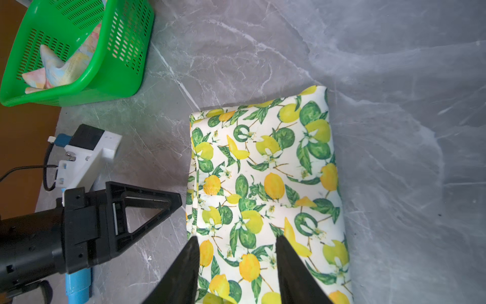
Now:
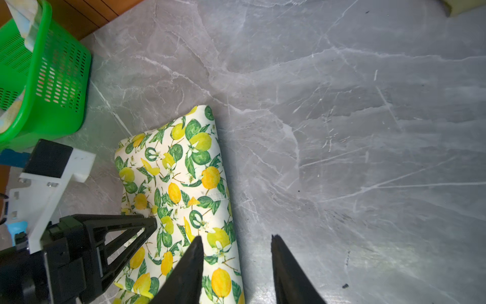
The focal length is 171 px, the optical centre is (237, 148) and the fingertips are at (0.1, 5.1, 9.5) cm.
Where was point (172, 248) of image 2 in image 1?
[256, 252]
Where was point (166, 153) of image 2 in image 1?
[266, 136]
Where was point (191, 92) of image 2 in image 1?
[282, 69]
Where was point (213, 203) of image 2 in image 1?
[334, 209]
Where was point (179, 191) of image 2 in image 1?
[283, 185]
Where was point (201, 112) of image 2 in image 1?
[321, 94]
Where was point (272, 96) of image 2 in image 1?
[406, 89]
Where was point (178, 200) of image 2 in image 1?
[278, 196]
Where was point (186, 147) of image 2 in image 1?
[300, 134]
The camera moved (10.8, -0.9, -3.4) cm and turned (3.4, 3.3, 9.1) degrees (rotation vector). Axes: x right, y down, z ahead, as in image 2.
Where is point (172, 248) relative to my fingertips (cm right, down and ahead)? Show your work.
In image 1: (256, 252)
Lens distortion: small
With the camera's turn undone = (256, 252) rotated by (-3.4, -3.3, -9.1) degrees = (264, 262)
Disparity in x = 264 - 172 = 92 px
Pixels from centre = 264 - 237 = 27 px
Depth = (focal length * move right - pixels from centre * move ahead) / disparity = (171 * 10.8 - 27 * (-3.4)) / 92 = (1846.8 - (-91.8)) / 92 = 1938.6 / 92 = 21.1 cm
Right of the camera ~ -8.1 cm
Down from the camera ~ 11.6 cm
From the fingertips = (right, down, depth) - fingertips = (-8.1, 11.6, 21.1) - (0.1, 5.1, 9.5) = (-8.2, 6.5, 11.6) cm
Between the fingers? no
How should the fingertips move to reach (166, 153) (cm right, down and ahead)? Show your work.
In image 1: (266, 136)
Lens distortion: small
With the camera's turn undone = (266, 136) rotated by (-3.4, -3.3, -9.1) degrees = (254, 143)
Disparity in x = 254 - 166 = 88 px
Pixels from centre = 254 - 237 = 17 px
Depth = (focal length * move right - pixels from centre * move ahead) / disparity = (171 * 10.8 - 17 * (-3.4)) / 88 = (1846.8 - (-57.8)) / 88 = 1904.6 / 88 = 21.6 cm
Right of the camera = (x - centre x) * depth / focal length = (166 - 237) * 21.6 / 171 = -9.0 cm
Down from the camera = (y - centre y) * depth / focal length = (153 - 148) * 21.6 / 171 = 0.6 cm
From the fingertips = (right, down, depth) - fingertips = (-9.0, 0.6, 21.6) - (0.1, 5.1, 9.5) = (-9.1, -4.5, 12.1) cm
Between the fingers? no
